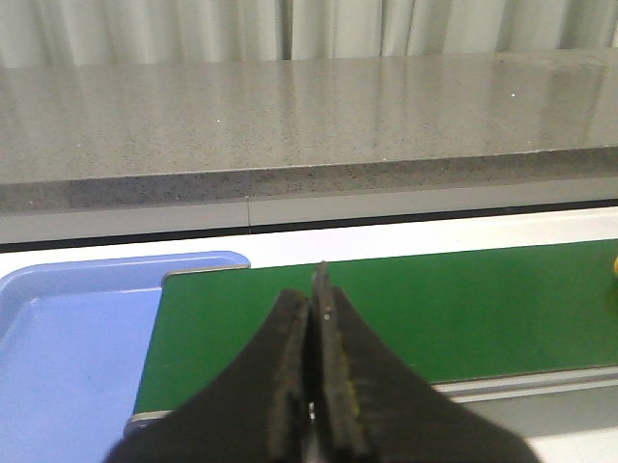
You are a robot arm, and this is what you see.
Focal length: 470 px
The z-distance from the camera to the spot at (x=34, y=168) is five hundred eighty-six millimetres.
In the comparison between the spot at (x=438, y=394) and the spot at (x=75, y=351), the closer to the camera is the spot at (x=438, y=394).
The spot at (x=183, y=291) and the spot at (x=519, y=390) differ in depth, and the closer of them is the spot at (x=519, y=390).
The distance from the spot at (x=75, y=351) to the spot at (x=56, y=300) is ninety millimetres.
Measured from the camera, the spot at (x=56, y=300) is five hundred ten millimetres away.
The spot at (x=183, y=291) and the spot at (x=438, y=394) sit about three hundred sixty-nine millimetres from each other.
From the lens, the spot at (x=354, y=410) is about sixty-seven millimetres away.
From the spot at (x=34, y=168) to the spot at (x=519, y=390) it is five hundred seventy-five millimetres.
